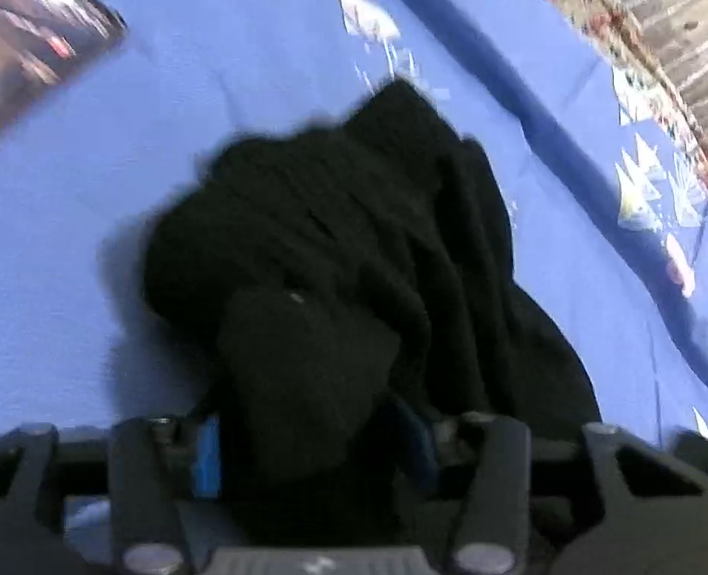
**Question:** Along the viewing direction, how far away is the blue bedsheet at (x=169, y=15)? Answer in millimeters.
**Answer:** That's 246 mm.

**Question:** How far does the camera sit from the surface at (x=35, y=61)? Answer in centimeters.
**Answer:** That's 17.4 cm.

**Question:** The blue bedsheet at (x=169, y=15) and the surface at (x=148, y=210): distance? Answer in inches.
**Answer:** The distance is about 4.9 in.

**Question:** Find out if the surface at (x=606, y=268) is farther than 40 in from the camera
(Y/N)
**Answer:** N

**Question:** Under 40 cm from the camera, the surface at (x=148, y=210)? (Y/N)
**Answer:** Y

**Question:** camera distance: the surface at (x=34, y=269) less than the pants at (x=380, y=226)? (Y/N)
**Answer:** Y

